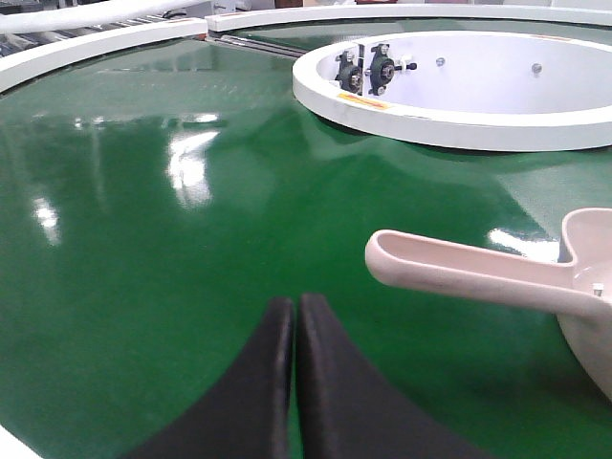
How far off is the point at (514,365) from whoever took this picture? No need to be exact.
Roughly 283mm.
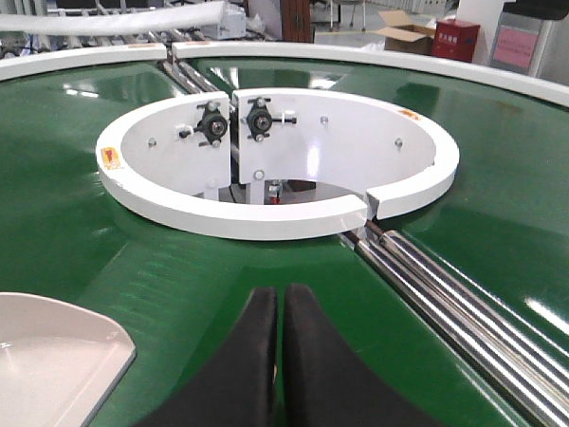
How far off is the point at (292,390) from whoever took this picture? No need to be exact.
Roughly 91mm.
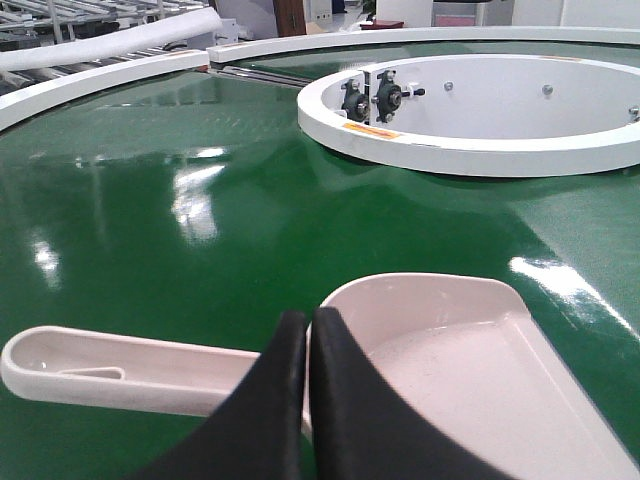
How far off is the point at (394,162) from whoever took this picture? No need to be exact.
Roughly 598mm.
